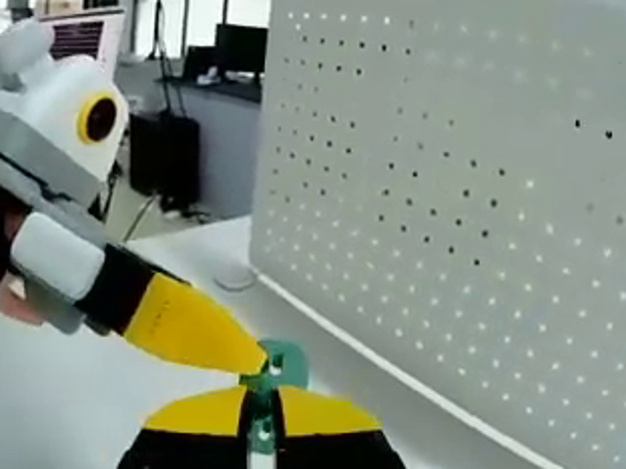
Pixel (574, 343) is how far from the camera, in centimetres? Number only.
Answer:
28.5
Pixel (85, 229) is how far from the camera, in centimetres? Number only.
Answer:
12.8
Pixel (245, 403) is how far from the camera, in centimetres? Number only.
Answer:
10.1
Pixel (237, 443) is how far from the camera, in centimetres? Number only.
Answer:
8.0
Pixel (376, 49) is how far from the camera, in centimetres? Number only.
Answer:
35.8
